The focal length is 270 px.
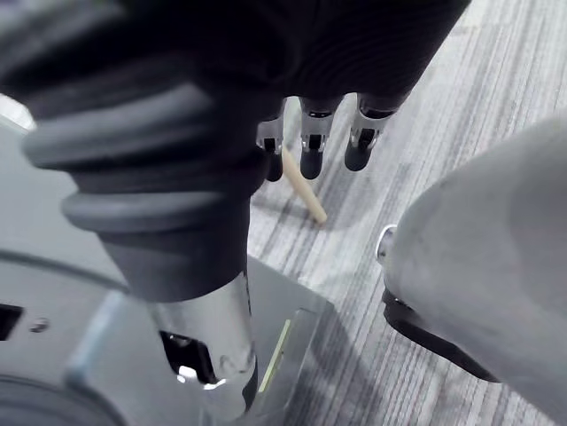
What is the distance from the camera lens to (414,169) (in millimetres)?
510

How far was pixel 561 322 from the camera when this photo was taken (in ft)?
0.232

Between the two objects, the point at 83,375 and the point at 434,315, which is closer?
the point at 434,315

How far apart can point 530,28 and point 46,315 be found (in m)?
0.839

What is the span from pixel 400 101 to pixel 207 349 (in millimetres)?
107

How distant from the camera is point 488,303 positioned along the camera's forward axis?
0.286ft

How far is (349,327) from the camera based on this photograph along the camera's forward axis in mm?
456

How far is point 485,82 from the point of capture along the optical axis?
0.515m

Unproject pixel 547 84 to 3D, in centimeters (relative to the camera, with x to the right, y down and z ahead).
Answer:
(48.2, -24.4, 46.5)

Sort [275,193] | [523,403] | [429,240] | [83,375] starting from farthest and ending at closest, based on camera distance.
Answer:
[275,193]
[523,403]
[83,375]
[429,240]

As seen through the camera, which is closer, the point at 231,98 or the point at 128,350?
the point at 231,98

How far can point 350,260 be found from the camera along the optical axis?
0.496 meters

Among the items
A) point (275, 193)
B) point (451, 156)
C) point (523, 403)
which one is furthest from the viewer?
point (275, 193)

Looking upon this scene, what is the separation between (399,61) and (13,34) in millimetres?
76

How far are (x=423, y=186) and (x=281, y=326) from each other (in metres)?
0.364

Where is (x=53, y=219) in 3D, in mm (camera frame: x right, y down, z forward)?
(-94, -1, 112)

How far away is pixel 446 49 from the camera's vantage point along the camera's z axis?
577 mm

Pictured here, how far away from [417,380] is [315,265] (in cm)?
23.5

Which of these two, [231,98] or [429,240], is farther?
[429,240]

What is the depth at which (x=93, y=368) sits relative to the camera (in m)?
0.145

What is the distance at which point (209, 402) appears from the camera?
67 mm

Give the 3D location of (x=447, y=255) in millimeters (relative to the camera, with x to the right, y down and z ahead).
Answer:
(64, 12, 100)

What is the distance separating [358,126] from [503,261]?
0.278ft
